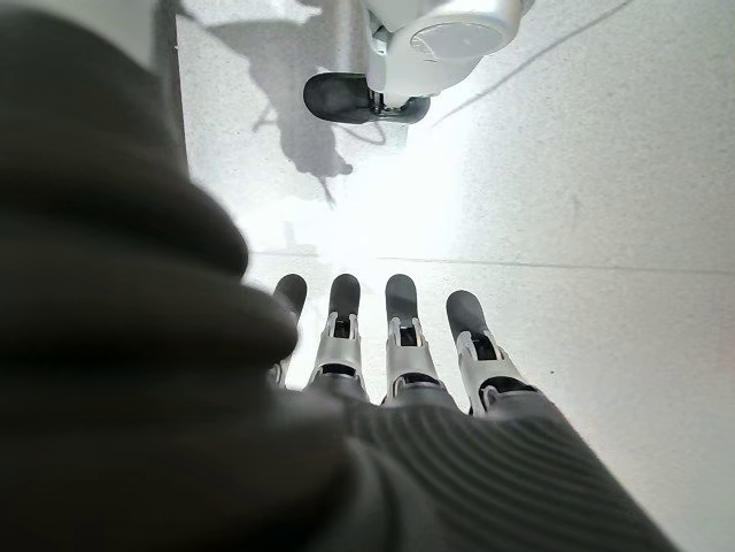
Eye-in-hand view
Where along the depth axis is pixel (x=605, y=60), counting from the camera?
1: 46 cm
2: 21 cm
1
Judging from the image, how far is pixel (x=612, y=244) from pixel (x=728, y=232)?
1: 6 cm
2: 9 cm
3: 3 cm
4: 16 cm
4
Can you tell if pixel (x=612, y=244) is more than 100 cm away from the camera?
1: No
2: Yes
1
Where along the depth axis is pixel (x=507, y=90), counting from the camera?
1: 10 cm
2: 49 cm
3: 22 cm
2
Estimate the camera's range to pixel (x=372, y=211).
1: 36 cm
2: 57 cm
2
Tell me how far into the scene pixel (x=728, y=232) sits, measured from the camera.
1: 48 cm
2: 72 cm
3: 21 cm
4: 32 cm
1
